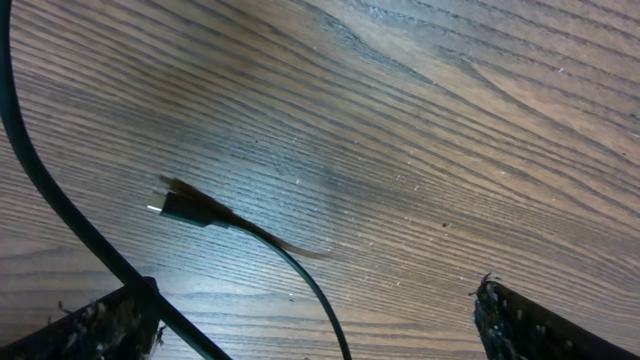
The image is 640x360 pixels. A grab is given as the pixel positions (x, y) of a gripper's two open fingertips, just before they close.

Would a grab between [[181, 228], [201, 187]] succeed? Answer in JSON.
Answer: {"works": true}

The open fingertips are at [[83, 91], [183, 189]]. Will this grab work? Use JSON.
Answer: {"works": false, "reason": "misses"}

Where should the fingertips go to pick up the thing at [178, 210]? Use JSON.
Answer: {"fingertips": [[179, 230], [203, 185]]}

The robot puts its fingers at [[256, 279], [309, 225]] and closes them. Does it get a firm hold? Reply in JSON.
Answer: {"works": false, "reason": "slips"}

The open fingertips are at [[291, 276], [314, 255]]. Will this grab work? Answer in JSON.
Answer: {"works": true}

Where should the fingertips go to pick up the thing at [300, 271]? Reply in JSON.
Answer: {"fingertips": [[286, 279], [317, 250]]}

